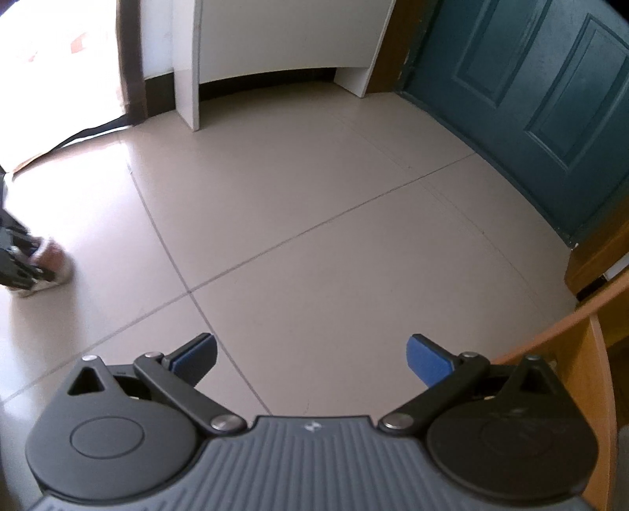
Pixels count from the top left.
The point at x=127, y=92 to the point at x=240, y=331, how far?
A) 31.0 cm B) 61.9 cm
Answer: B) 61.9 cm
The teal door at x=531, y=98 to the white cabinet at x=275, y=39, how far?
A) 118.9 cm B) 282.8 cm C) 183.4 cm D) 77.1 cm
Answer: D) 77.1 cm
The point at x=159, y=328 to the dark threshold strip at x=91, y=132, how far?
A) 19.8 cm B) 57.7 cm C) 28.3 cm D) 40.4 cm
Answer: B) 57.7 cm
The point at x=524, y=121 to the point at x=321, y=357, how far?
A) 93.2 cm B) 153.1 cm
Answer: A) 93.2 cm
